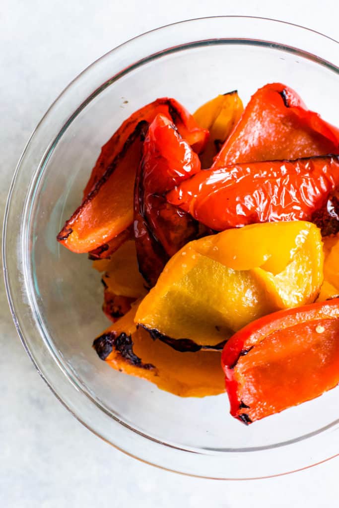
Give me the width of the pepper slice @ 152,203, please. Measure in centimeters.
3.0
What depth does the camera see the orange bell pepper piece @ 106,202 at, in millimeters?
373
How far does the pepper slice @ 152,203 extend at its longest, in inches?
3.0
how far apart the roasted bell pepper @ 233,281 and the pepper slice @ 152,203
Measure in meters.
0.051
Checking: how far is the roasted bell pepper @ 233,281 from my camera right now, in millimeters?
346
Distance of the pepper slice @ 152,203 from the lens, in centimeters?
35.4
